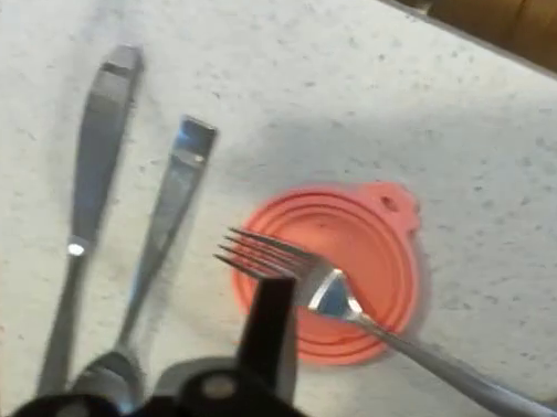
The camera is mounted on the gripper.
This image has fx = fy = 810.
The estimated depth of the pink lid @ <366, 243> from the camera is 15.1 inches.
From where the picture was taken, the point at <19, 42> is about 15.9 inches away.
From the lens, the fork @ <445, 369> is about 15.3 inches away.
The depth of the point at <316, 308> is 15.3 inches.
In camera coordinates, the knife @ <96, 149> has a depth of 16.0 inches.
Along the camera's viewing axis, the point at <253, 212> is 15.5 inches out.
